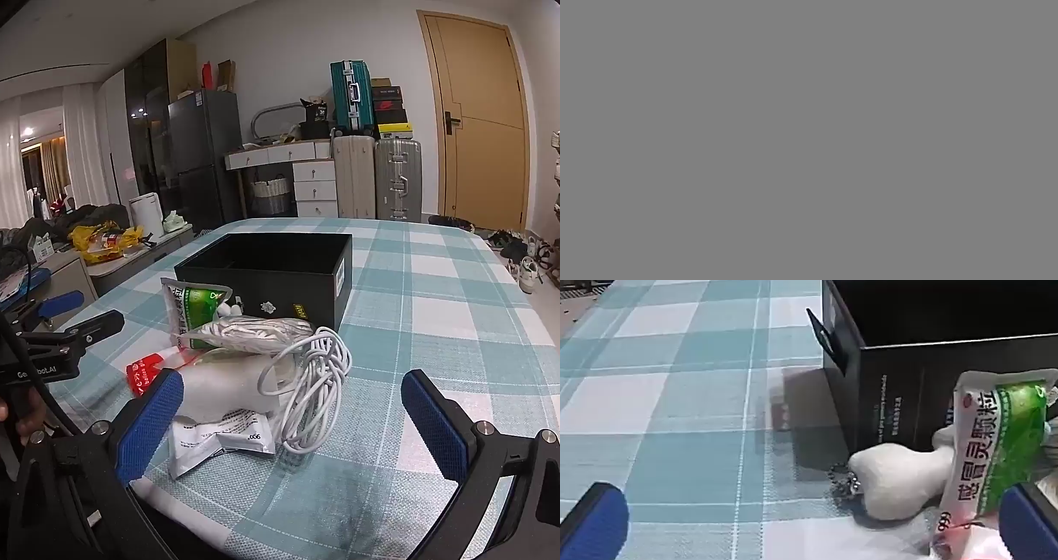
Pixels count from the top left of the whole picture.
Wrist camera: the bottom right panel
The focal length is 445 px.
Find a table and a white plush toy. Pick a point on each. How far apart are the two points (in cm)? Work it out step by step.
Table: pixel (688, 382), depth ≈ 31.5 cm
White plush toy: pixel (900, 476), depth ≈ 19.4 cm
Difference in the image plane ≈ 13.6 cm
Depth difference = 31.5 - 19.4 = 12.1 cm
Straight-line distance = sqrt(difference in the image plane^2 + depth difference^2) = sqrt(13.6^2 + 12.1^2) = 18.2 cm
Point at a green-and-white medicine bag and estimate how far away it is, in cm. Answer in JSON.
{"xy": [995, 446], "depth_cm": 17.0}
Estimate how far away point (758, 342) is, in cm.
37.0
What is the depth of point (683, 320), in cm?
41.5
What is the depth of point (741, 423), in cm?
26.9
